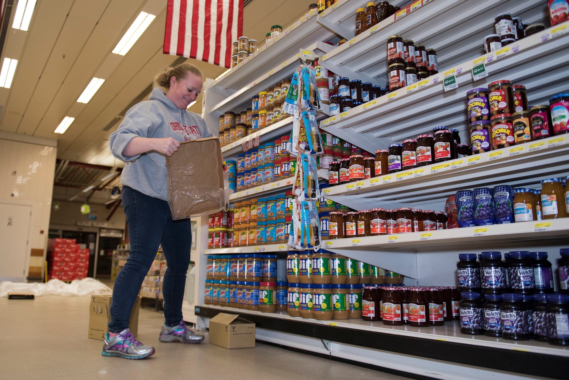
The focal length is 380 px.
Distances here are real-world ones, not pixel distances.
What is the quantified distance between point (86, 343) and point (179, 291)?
0.75 m

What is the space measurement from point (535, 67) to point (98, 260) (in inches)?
846

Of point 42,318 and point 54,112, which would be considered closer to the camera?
point 42,318

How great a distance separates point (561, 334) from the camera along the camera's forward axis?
145 centimetres

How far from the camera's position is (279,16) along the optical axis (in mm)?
6512

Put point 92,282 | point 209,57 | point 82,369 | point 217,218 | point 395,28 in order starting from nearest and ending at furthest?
point 82,369
point 395,28
point 217,218
point 209,57
point 92,282

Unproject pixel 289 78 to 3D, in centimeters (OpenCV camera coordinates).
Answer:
(4, -93, 313)

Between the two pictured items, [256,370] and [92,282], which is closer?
[256,370]

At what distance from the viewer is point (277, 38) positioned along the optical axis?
3115 millimetres

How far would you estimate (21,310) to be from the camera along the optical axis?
4.92 metres

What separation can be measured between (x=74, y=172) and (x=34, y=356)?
56.9 feet

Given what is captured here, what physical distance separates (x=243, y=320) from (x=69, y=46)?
6.98 metres

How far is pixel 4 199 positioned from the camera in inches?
444

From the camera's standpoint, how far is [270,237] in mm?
3045

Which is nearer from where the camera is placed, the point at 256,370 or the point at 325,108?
the point at 256,370

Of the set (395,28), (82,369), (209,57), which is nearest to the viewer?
(82,369)

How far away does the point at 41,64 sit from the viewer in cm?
789

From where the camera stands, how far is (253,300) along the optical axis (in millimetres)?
3059

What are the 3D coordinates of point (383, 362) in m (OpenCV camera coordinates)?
(0.56, 0.97, 2.12)

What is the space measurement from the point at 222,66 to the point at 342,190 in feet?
9.34

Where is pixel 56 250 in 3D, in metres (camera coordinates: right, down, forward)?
(-8.23, 2.20, 13.55)

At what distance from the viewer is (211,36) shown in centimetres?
446

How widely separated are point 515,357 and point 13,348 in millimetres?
2822
